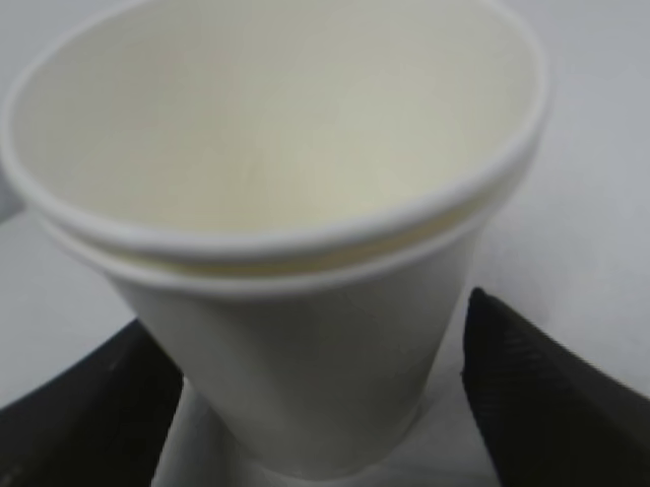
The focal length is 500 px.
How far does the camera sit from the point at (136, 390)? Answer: 3.5 inches
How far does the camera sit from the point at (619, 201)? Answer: 7.0 inches
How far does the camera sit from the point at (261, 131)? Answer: 4.6 inches
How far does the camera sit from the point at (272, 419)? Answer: 3.8 inches
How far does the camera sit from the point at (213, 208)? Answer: 4.5 inches
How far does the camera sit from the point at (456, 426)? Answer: 4.9 inches
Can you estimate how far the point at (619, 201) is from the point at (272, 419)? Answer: 5.8 inches
